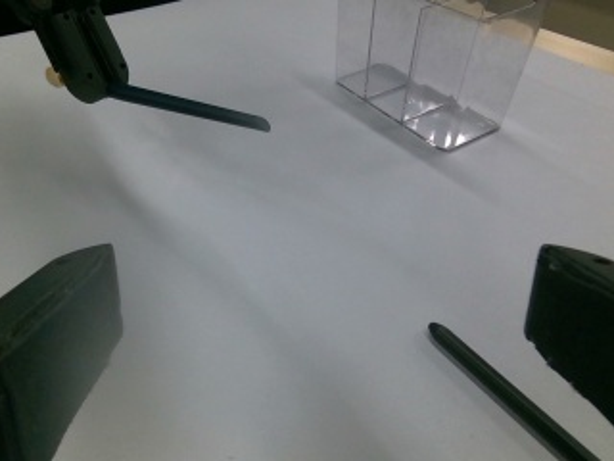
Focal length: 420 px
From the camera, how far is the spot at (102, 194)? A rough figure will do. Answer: About 25 centimeters.
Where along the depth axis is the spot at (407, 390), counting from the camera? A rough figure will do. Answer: I'd say 17 centimeters.
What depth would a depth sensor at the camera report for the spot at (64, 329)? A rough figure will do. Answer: It's about 7 centimeters away.
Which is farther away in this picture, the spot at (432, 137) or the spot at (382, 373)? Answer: the spot at (432, 137)
